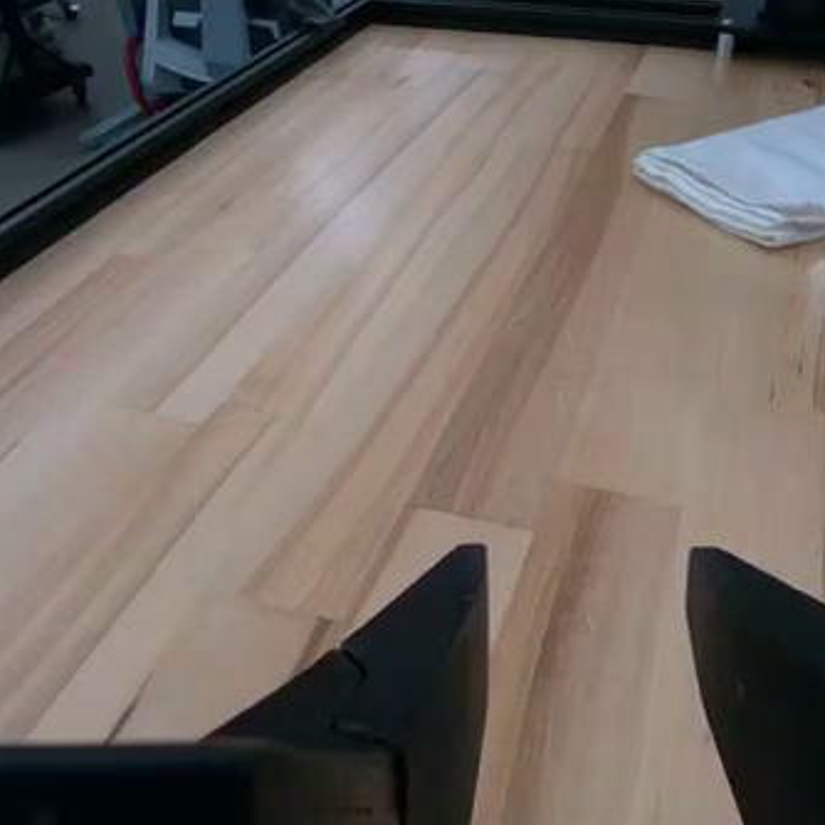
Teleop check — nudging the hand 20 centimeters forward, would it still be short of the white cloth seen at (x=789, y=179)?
Yes.
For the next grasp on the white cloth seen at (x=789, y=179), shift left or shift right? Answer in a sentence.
In the photo, the white cloth seen at (x=789, y=179) is found to the right of the gripper.
